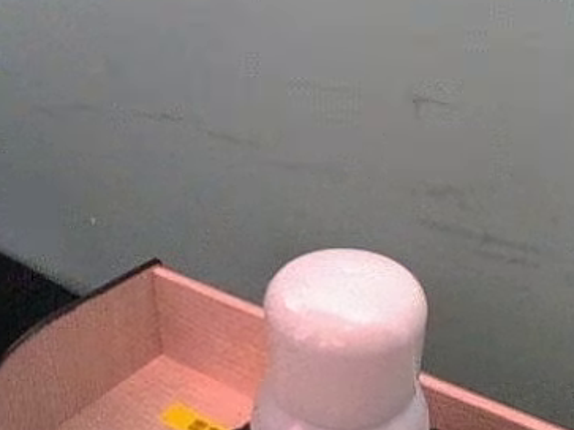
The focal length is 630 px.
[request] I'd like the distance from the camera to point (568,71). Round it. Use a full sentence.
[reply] The camera sees point (568,71) at a depth of 10 inches.
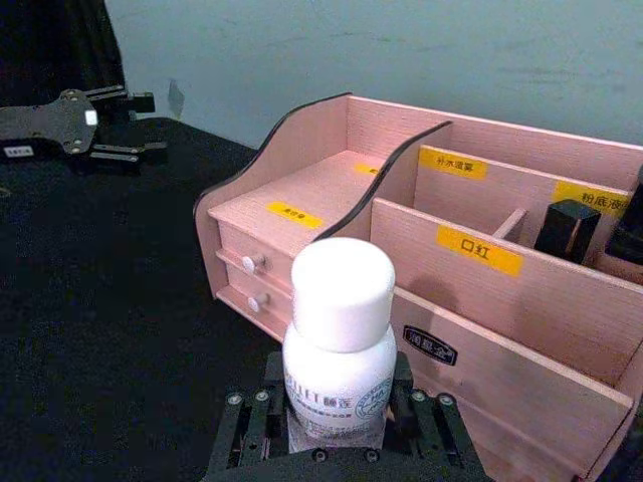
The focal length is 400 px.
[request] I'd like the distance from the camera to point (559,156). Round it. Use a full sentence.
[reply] The camera sees point (559,156) at a depth of 11 inches.
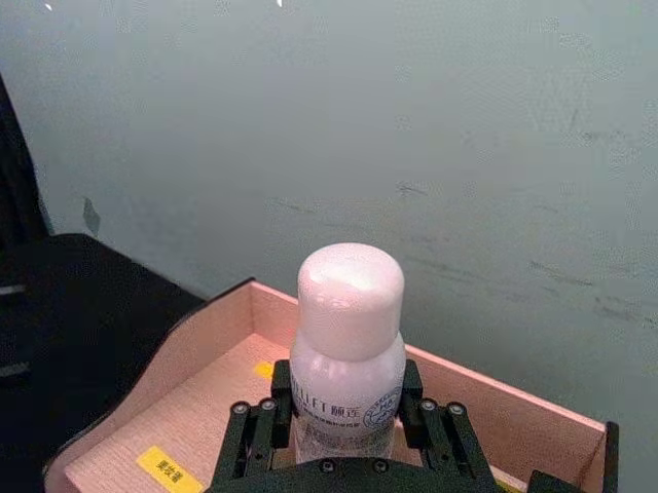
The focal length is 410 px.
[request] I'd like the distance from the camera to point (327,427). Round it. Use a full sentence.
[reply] The camera sees point (327,427) at a depth of 5 inches.
